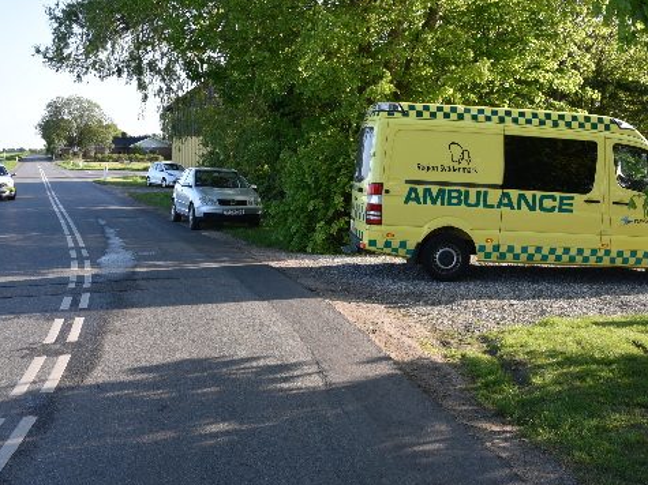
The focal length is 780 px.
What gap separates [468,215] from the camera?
12.2 metres

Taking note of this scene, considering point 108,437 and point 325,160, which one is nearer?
point 108,437

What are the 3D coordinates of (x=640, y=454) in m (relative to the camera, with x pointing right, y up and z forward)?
(2.09, -1.40, 5.14)

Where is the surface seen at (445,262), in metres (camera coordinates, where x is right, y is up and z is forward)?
(1.95, -0.31, 12.43)

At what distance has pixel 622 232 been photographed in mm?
12526

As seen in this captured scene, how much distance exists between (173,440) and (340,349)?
290 centimetres

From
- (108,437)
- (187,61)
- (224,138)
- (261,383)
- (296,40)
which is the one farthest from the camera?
(224,138)

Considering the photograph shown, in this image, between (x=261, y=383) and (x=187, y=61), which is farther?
(x=187, y=61)

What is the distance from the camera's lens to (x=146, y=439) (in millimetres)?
5421

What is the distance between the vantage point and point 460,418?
235 inches

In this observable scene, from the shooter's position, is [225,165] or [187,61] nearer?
[187,61]

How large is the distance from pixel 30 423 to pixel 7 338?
297 cm

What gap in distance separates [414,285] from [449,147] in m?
2.23

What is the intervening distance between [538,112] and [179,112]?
66.9 ft

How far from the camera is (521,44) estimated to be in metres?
15.6

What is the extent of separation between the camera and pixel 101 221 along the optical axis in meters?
24.0

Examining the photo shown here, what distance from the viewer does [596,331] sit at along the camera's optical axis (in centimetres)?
867

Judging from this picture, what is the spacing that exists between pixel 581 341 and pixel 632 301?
127 inches

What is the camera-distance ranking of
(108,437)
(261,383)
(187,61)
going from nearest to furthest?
(108,437), (261,383), (187,61)

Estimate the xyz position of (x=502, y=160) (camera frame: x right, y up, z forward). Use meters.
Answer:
(2.82, 1.30, 12.16)

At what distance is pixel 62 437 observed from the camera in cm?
545

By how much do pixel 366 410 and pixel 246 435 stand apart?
1.03 m

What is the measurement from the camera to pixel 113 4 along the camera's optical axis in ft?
84.3
